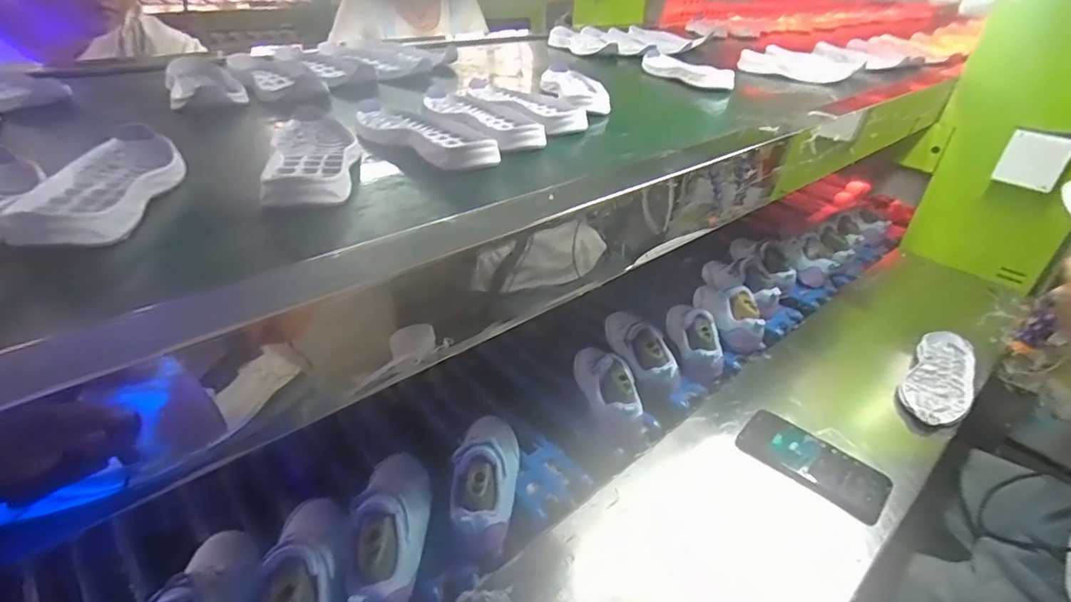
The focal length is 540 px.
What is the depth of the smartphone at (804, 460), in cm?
64.0
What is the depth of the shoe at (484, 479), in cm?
60.4
